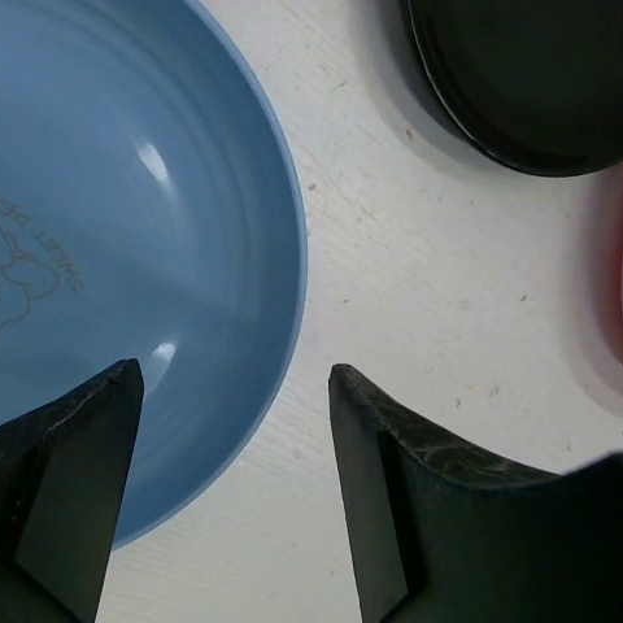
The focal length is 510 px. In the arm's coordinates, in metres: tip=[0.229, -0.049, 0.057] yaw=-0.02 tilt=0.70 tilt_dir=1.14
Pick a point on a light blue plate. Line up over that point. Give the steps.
Light blue plate: at (42, 234)
Spot straight below the gripper: (204, 338)
Gap right in the image ≈ -0.051 m
Gap up in the image ≈ 0.039 m
Image right, in the arm's axes = (cos(yaw), sin(yaw)) = (cos(-0.02), sin(-0.02)) = (1.000, -0.020)
Image up, in the arm's axes = (-sin(yaw), cos(yaw)) = (0.020, 1.000)
Move = gap right * image right + gap up * image up = -0.051 * (1.000, -0.020) + 0.039 * (0.020, 1.000) = (-0.050, 0.040) m
Goal = tip + move = (0.229, -0.049) + (-0.050, 0.040) = (0.179, -0.009) m
Distance to move = sqrt((-0.050)^2 + 0.040^2) = 0.064 m
Lined up already (within 0.02 m)? 0.064 >= 0.02, so no
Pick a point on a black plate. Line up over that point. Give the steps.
Black plate: at (547, 78)
Spot straight below the gripper: (204, 338)
Gap right in the image ≈ 0.132 m
Gap up in the image ≈ 0.093 m
Image right, in the arm's axes = (cos(yaw), sin(yaw)) = (cos(-0.02), sin(-0.02)) = (1.000, -0.020)
Image up, in the arm's axes = (-sin(yaw), cos(yaw)) = (0.020, 1.000)
Move = gap right * image right + gap up * image up = 0.132 * (1.000, -0.020) + 0.093 * (0.020, 1.000) = (0.134, 0.090) m
Goal = tip + move = (0.229, -0.049) + (0.134, 0.090) = (0.363, 0.041) m
Distance to move = sqrt(0.134^2 + 0.090^2) = 0.161 m
Lined up already (within 0.02 m)? 0.161 >= 0.02, so no
